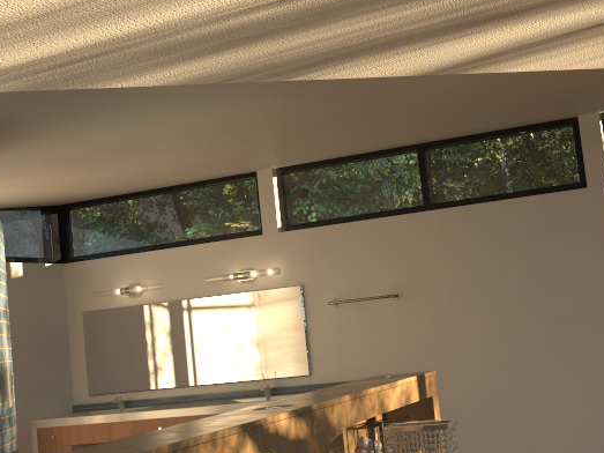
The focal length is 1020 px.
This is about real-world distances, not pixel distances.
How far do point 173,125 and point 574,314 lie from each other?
3.64m

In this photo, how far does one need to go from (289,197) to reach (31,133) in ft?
13.3

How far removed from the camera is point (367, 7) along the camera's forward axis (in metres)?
2.93

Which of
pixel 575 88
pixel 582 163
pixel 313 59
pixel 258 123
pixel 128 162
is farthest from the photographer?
pixel 582 163

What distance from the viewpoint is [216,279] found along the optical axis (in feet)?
25.6

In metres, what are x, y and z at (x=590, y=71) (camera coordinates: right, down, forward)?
(1.25, -0.67, 4.36)

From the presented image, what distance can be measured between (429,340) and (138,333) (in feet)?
7.85

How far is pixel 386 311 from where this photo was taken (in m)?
7.36

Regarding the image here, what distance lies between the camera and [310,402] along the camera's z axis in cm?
358

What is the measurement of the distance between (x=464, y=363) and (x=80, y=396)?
10.6ft

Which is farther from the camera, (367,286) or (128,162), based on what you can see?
(367,286)

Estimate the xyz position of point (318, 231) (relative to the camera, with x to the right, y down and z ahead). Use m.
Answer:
(0.12, 0.04, 7.60)

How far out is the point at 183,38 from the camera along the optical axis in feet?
9.28

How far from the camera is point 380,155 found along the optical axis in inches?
296

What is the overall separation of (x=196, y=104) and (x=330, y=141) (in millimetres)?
2482

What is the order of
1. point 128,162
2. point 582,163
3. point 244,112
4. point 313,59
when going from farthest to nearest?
1. point 582,163
2. point 128,162
3. point 244,112
4. point 313,59

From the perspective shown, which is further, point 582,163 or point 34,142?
point 582,163

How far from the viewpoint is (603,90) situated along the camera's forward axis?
533 centimetres

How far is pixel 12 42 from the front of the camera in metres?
2.58

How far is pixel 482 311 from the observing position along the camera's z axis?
7068mm

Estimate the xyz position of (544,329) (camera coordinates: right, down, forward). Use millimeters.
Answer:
(1650, 704, 6883)

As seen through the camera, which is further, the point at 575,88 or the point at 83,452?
the point at 575,88

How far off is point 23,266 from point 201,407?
1.90 meters
